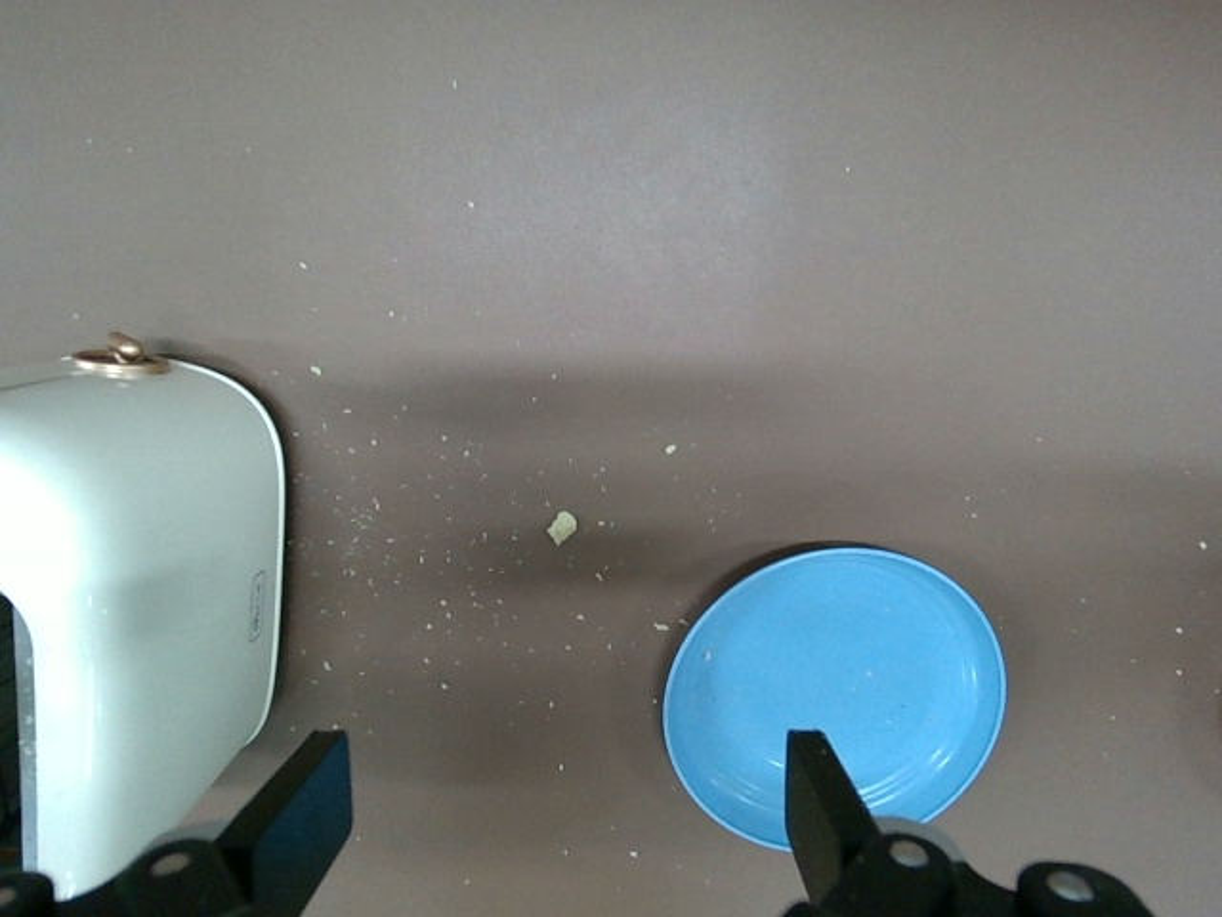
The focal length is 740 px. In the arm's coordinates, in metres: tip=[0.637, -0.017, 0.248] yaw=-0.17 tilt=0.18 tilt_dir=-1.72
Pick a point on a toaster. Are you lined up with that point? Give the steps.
Toaster: at (142, 463)
Where the gripper would land: (596, 457)
Offset right in the picture ~ -0.174 m
Offset up in the picture ~ 0.033 m
Picture right, in the arm's axes = (cos(yaw), sin(yaw)) = (cos(-0.17), sin(-0.17)) = (0.986, -0.169)
Picture up, in the arm's axes = (-sin(yaw), cos(yaw)) = (0.169, 0.986)
Move = offset right * picture right + offset up * picture up = -0.174 * (0.986, -0.169) + 0.033 * (0.169, 0.986) = (-0.166, 0.062) m
Target = tip + move = (0.637, -0.017) + (-0.166, 0.062) = (0.471, 0.045) m
Distance to move = sqrt((-0.166)**2 + 0.062**2) = 0.177 m
Lined up (within 0.02 m)? 0.177 >= 0.02, so no
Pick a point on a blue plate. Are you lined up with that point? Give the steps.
Blue plate: at (854, 644)
Where the gripper would land: (596, 457)
Offset right in the picture ~ 0.149 m
Offset up in the picture ~ -0.115 m
Picture right, in the arm's axes = (cos(yaw), sin(yaw)) = (cos(-0.17), sin(-0.17)) = (0.986, -0.169)
Picture up, in the arm's axes = (-sin(yaw), cos(yaw)) = (0.169, 0.986)
Move = offset right * picture right + offset up * picture up = 0.149 * (0.986, -0.169) + (-0.115) * (0.169, 0.986) = (0.127, -0.139) m
Target = tip + move = (0.637, -0.017) + (0.127, -0.139) = (0.764, -0.156) m
Distance to move = sqrt(0.127**2 + (-0.139)**2) = 0.188 m
Lined up (within 0.02 m)? 0.188 >= 0.02, so no
